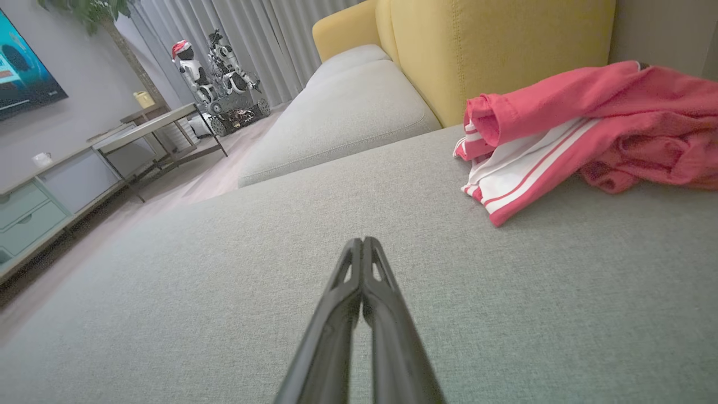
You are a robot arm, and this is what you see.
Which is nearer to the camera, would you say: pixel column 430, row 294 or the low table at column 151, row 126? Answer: pixel column 430, row 294
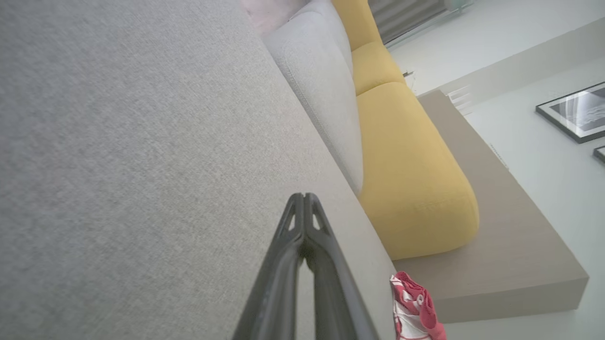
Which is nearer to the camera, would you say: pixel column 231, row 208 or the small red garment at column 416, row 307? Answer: pixel column 231, row 208
